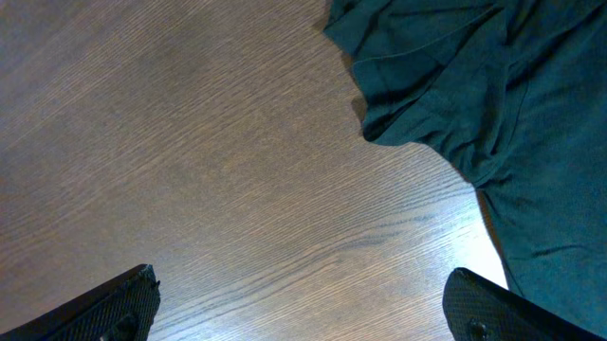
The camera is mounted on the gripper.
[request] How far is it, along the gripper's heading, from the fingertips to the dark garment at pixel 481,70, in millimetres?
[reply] 192 millimetres.
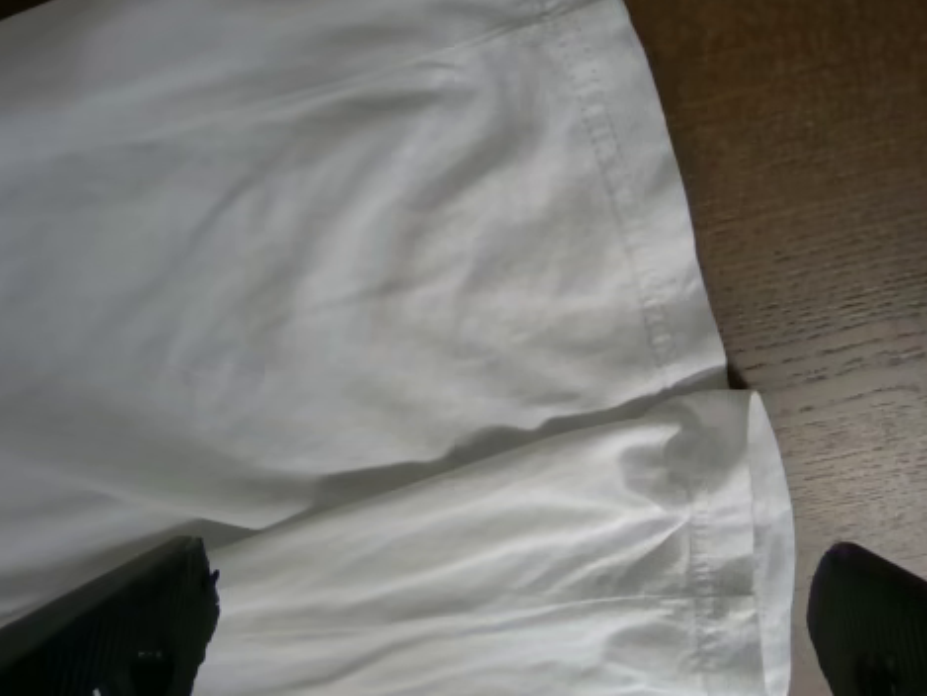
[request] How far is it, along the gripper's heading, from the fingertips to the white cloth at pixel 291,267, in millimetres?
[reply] 119 millimetres.
